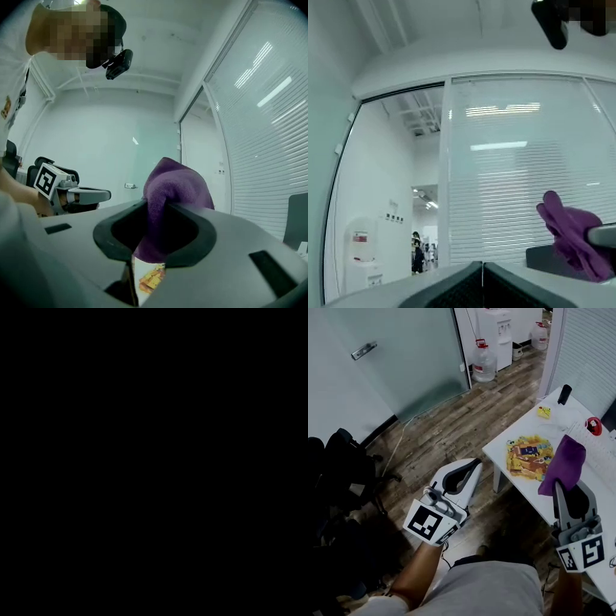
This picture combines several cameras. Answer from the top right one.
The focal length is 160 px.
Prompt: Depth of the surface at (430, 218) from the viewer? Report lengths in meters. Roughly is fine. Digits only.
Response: 3.2

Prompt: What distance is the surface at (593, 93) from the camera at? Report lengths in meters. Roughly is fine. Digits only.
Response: 1.1

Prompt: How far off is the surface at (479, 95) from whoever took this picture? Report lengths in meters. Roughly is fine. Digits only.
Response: 1.3

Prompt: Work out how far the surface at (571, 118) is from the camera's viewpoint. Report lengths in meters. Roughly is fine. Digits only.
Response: 1.0

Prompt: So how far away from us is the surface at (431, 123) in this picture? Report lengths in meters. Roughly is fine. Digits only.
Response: 3.2

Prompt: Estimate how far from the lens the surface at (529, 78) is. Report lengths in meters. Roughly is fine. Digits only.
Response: 1.3

